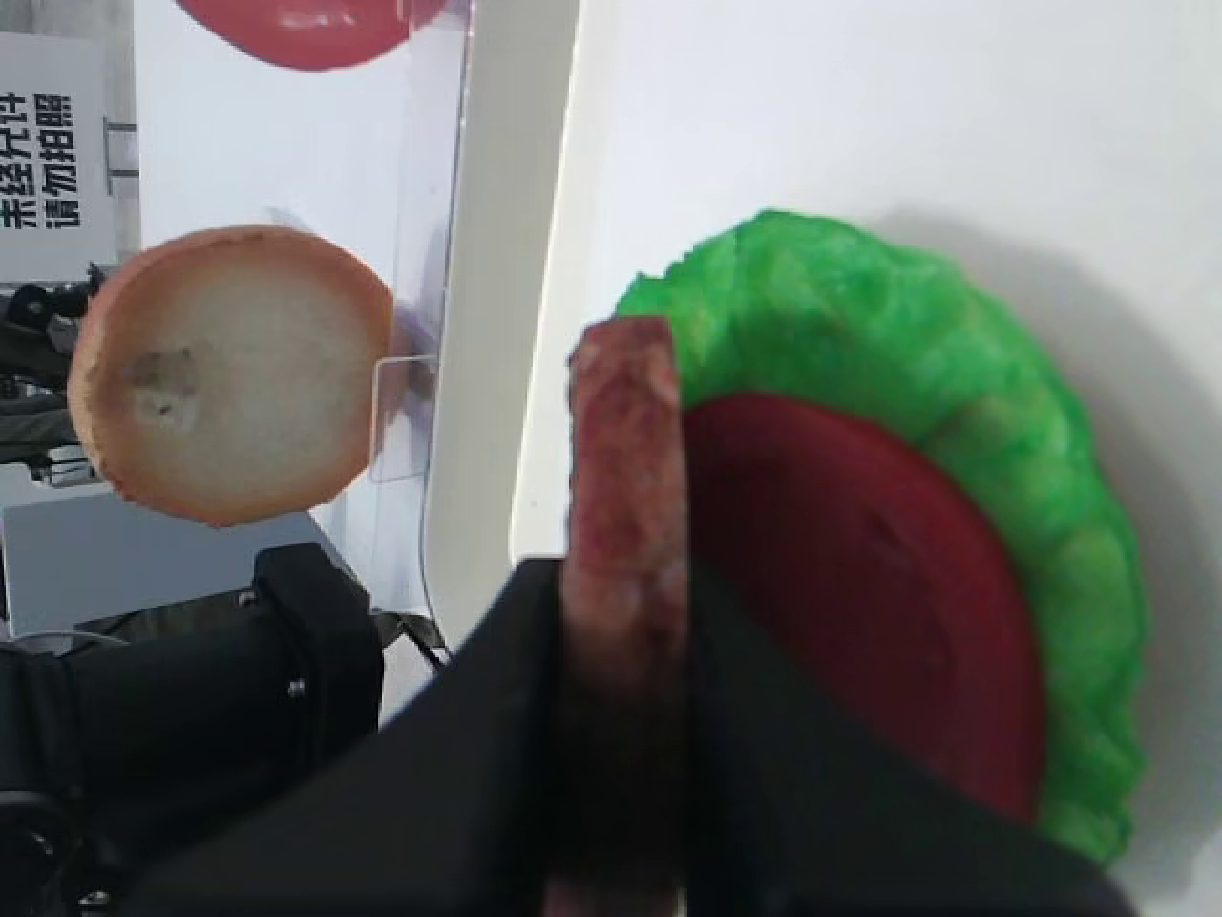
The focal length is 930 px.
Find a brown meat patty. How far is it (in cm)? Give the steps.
Location: (627, 476)
Endpoints: (559, 614), (687, 621)
Apparent size = √((687 - 559)² + (621 - 614)²) = 128 px
Real size ≈ 1.4 cm
Depth = focal length × real size / apparent size = 930 × 1.4 / 128 = 10.2 cm
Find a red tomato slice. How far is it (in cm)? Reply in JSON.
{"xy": [858, 574], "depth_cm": 13.7}
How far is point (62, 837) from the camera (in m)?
0.36
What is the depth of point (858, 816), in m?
0.06
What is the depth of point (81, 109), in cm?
261.0
